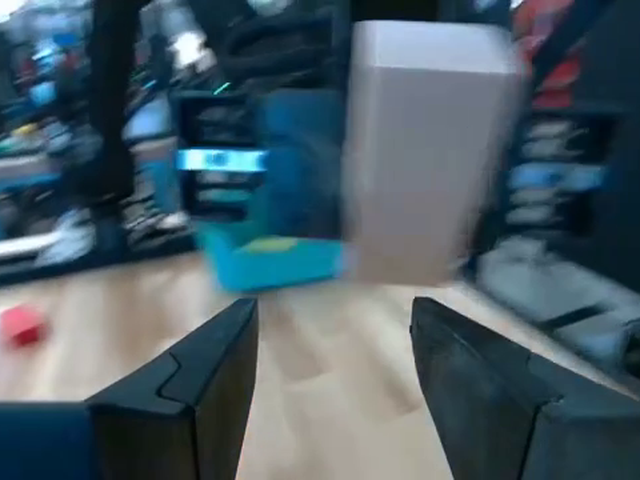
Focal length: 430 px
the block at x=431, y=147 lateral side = Right
